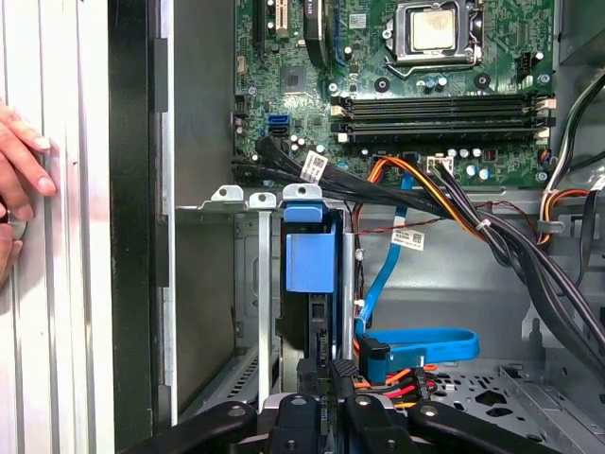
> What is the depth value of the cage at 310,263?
About 6.6 in
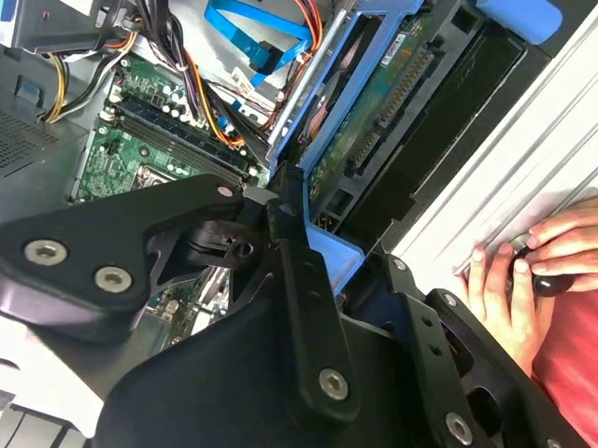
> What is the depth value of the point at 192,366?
About 2.6 in
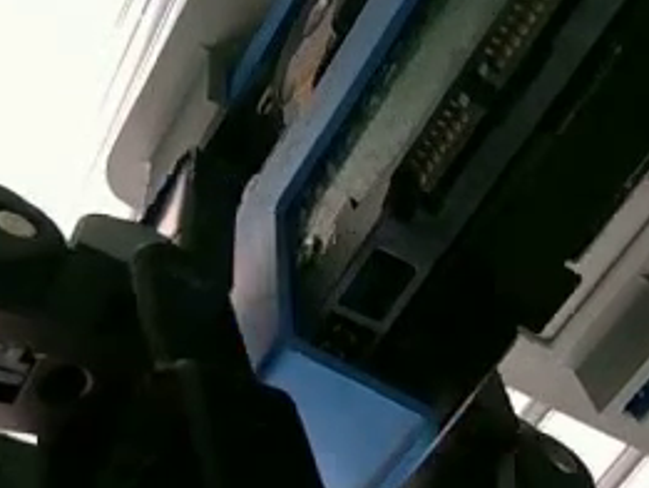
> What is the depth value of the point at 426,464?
About 5.2 in
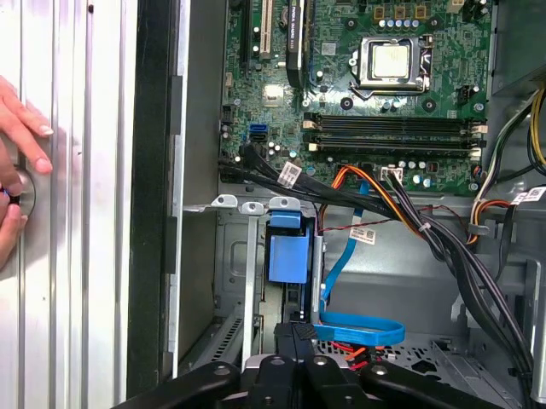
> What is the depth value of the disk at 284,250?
About 7.5 in
